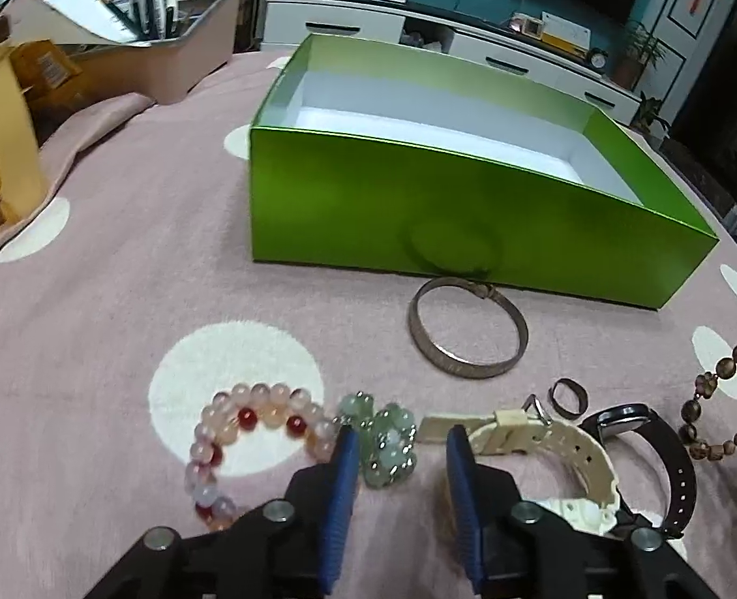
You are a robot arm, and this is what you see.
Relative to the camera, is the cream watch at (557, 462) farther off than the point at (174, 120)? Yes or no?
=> no
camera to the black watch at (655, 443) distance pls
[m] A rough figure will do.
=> roughly 0.14 meters
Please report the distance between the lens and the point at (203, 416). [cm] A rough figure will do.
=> roughly 13 centimeters
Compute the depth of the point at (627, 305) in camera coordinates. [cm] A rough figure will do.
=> roughly 23 centimeters
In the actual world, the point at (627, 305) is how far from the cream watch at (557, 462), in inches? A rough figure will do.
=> roughly 6 inches
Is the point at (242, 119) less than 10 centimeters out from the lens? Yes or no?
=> no
